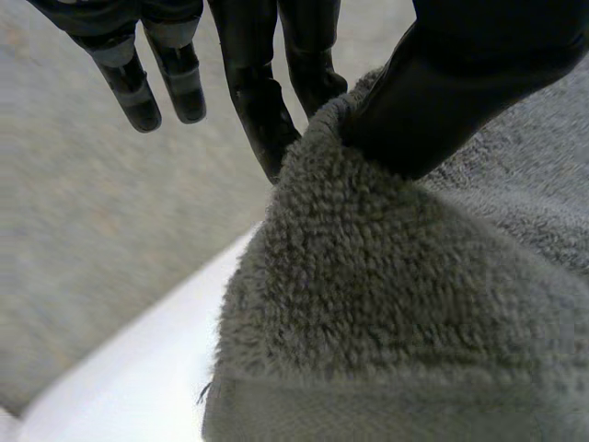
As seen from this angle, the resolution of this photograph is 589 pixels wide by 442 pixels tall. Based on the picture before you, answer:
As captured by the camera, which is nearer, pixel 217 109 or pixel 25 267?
pixel 25 267

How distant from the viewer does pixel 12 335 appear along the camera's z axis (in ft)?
1.655

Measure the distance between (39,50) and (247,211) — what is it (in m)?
0.374

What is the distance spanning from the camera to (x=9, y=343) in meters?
0.504

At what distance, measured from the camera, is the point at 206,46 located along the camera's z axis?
58.6cm

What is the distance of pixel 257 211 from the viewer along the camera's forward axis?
66.2 cm

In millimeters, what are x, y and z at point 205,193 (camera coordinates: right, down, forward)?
(-152, -51, 613)

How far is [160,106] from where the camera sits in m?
0.562

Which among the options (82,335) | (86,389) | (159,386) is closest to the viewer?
(159,386)

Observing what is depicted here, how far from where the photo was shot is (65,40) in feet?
1.623

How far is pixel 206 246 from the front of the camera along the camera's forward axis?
2.045 ft

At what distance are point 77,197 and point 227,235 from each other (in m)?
0.237

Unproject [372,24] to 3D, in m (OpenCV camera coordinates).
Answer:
(0.158, -0.411, 0.738)

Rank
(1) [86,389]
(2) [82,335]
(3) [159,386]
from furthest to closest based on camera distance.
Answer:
(2) [82,335] → (1) [86,389] → (3) [159,386]

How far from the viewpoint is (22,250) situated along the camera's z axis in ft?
1.636

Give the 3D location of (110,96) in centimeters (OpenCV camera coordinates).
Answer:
(-27.2, -18.9, 52.9)

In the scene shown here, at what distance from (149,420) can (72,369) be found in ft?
0.882

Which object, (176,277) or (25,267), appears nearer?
(25,267)

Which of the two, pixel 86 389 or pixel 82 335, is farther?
pixel 82 335

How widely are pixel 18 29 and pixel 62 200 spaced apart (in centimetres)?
22.6

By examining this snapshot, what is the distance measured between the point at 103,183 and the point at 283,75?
1.185ft

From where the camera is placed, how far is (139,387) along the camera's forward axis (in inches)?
16.01

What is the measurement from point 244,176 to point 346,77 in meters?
0.296
